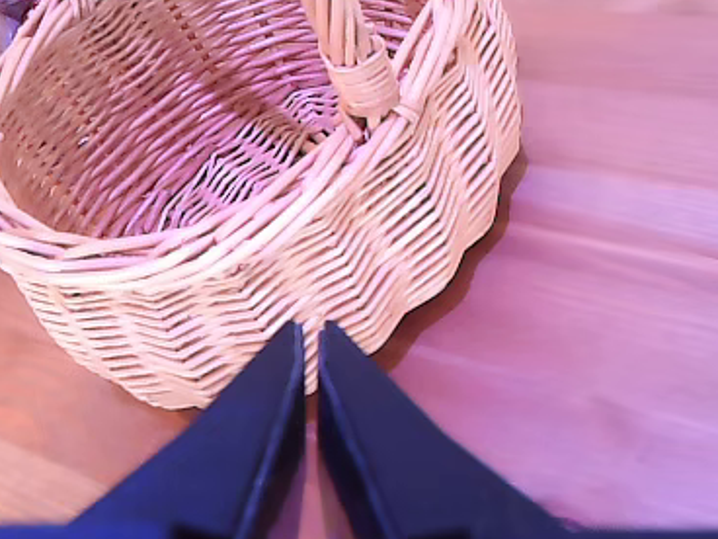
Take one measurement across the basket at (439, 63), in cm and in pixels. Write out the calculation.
True size ≈ 20.1 cm
Opposite edges: (8, 45), (515, 58)
Apparent size = √((515 − 8)² + (58 − 45)²) = 507 px
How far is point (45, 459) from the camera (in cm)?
37.7
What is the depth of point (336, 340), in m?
0.122
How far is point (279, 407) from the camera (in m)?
0.101
